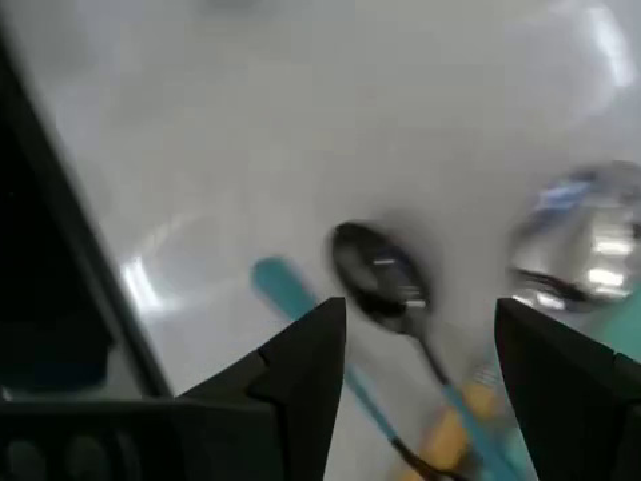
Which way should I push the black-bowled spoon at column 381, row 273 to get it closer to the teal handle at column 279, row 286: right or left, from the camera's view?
left

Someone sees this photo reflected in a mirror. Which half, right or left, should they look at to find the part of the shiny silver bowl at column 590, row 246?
left

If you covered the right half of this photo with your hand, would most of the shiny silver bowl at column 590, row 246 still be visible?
no

